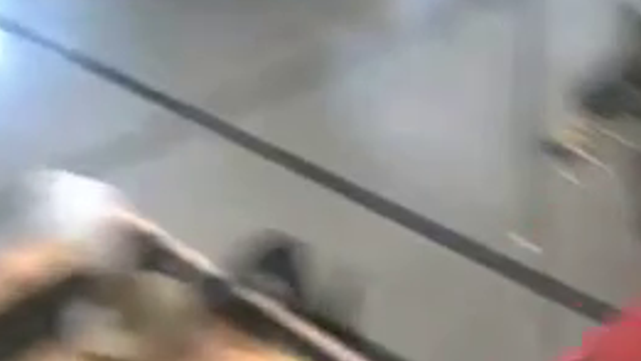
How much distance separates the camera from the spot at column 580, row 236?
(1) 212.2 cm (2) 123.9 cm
(1)
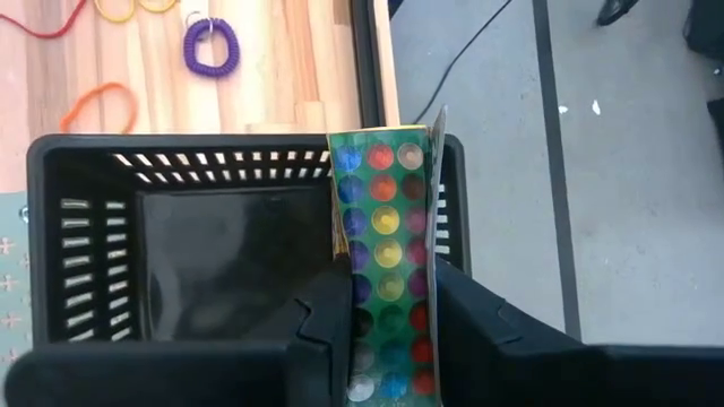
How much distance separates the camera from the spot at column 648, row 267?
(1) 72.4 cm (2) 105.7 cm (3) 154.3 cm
(3)
